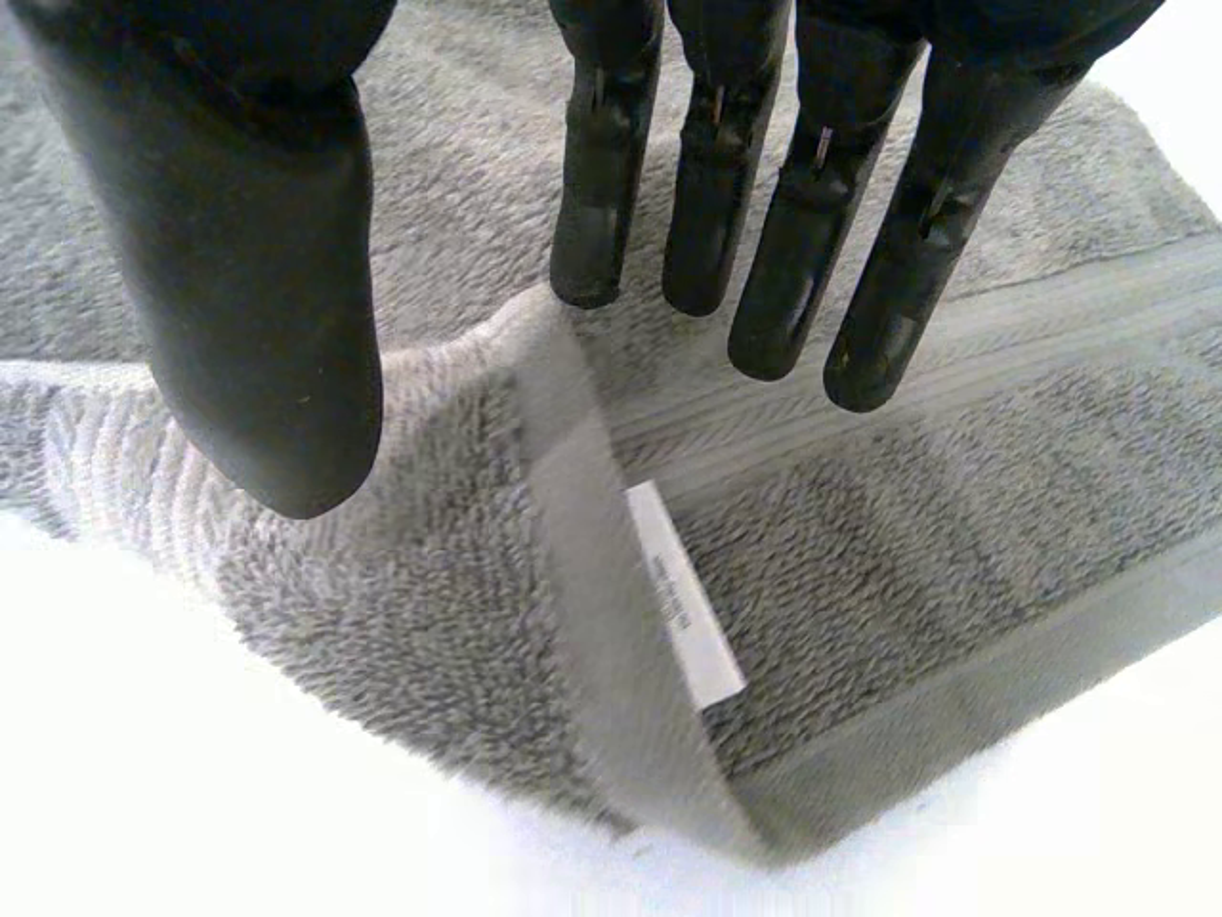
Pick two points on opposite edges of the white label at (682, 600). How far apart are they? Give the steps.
True size ≈ 4.7 cm
Edges: (637, 486), (722, 699)
Size in pixels = √((722 - 637)² + (699 - 486)²) = 229 px
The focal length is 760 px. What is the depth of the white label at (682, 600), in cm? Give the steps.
Depth = focal length × true size / size in pixels = 760 × 4.7 / 229 = 15.6 cm
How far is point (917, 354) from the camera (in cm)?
20.3
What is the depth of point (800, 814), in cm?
14.0
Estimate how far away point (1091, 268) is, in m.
0.231
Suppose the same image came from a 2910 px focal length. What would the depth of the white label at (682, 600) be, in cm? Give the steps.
Depth = focal length × true size / size in pixels = 2910 × 4.7 / 229 = 59.7 cm
